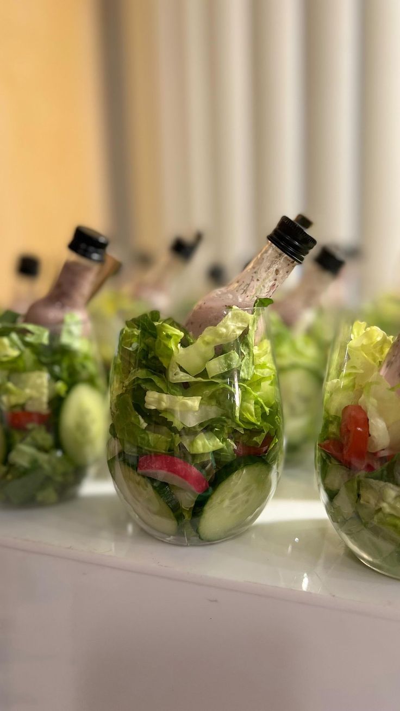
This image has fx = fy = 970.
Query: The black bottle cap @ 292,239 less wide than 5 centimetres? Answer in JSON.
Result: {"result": true}
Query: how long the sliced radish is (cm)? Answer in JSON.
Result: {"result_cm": 3.7}
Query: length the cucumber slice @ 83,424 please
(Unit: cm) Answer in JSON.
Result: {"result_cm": 5.1}
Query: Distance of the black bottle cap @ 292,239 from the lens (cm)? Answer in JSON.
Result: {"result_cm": 49.9}
